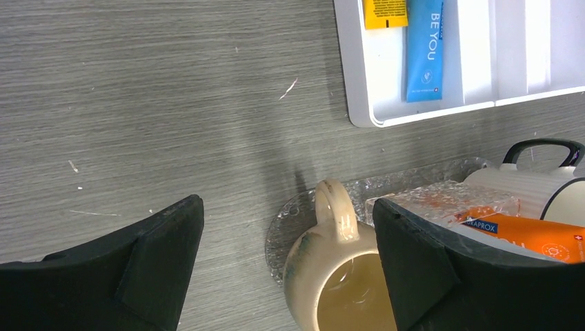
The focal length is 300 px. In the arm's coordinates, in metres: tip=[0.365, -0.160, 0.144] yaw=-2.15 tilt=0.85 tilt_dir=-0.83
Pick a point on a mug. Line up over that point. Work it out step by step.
Mug: pixel (344, 254)
Going straight down, the gripper lands at: (251, 179)
Offset right in the image ≈ 0.053 m
Offset up in the image ≈ -0.046 m
Image right, in the arm's axes = (cos(yaw), sin(yaw)) = (cos(-2.15), sin(-2.15)) = (-0.547, -0.837)
Image up, in the arm's axes = (-sin(yaw), cos(yaw)) = (0.837, -0.547)
Move = offset right · image right + offset up · image up = 0.053 · (-0.547, -0.837) + (-0.046) · (0.837, -0.547) = (-0.067, -0.019) m
New position = tip + move = (0.365, -0.160) + (-0.067, -0.019) = (0.298, -0.179) m
Length of the move = √((-0.067)² + (-0.019)²) = 0.070 m
Lined up before moving (within 0.02 m)? 0.070 ≥ 0.02, so no
